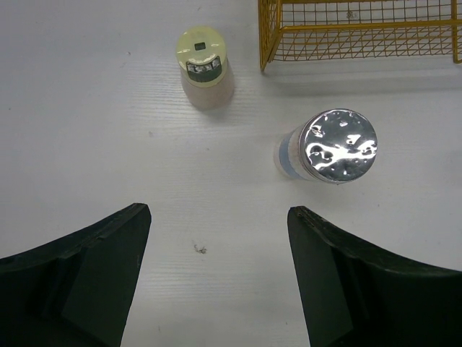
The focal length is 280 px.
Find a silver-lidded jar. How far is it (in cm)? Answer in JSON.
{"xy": [333, 148], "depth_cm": 21.3}
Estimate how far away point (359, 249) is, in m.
0.085
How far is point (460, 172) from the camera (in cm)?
36.2
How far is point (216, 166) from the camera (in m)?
0.361
